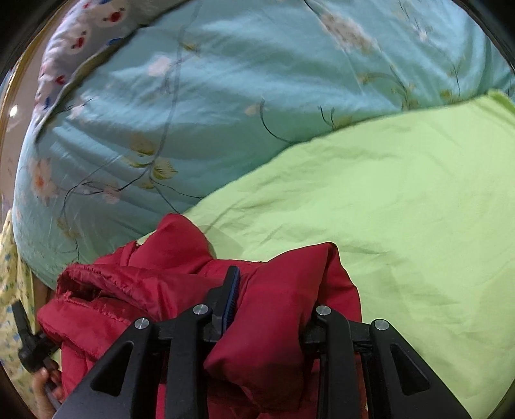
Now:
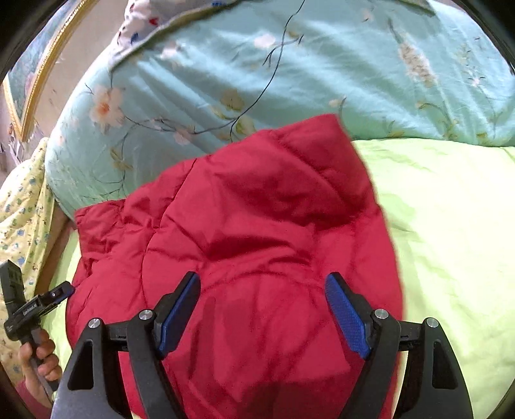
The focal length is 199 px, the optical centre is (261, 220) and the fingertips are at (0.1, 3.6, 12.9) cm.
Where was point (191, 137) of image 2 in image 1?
[118, 193]
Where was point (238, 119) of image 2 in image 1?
[153, 164]
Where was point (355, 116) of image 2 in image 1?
[283, 117]
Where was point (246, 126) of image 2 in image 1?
[163, 168]
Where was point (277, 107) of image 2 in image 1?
[187, 136]
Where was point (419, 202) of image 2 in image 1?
[387, 205]
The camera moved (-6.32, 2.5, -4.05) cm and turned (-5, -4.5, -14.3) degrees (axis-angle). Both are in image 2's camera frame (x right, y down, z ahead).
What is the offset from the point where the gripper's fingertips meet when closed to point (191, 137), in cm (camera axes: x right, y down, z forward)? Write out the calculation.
In image 1: (118, 193)
Lens distortion: too large to triangulate
Estimated depth ≈ 28.9 cm
Right of the camera ≈ -11.3 cm
Down from the camera ≈ -13.5 cm
From the fingertips = (right, down, depth) - fingertips = (-11.3, -13.5, 28.9) - (0.1, 3.6, 12.9) = (-11.4, -17.1, 16.0) cm
If I closed now, would that point be between the fingertips? no
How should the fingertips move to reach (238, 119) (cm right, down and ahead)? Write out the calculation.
In image 1: (153, 164)
Lens distortion: too large to triangulate
Estimated depth ≈ 26.3 cm
Right of the camera ≈ -3.4 cm
Down from the camera ≈ -14.7 cm
From the fingertips = (right, down, depth) - fingertips = (-3.4, -14.7, 26.3) - (0.1, 3.6, 12.9) = (-3.5, -18.3, 13.4) cm
If I closed now, would that point be between the fingertips? no
